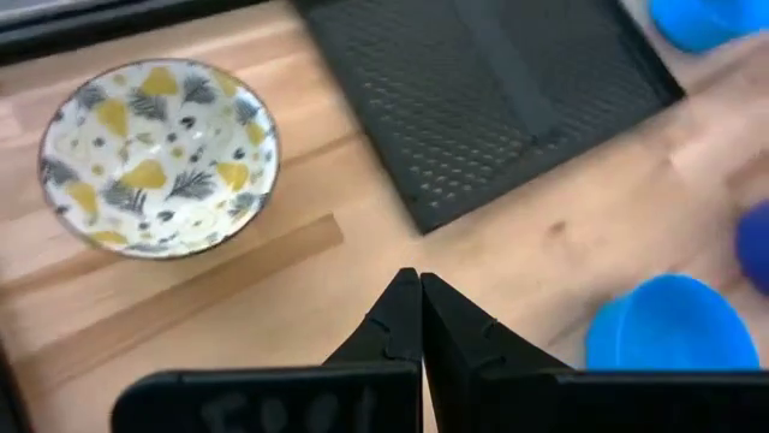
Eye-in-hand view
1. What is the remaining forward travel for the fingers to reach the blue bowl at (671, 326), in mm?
164 mm
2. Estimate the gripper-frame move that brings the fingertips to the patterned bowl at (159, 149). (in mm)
160 mm to the left; 13 mm up; 156 mm forward
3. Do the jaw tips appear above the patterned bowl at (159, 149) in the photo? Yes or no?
No
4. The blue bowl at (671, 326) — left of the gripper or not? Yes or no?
No
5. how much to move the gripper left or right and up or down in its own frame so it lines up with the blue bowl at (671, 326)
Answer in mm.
215 mm to the right; 129 mm down
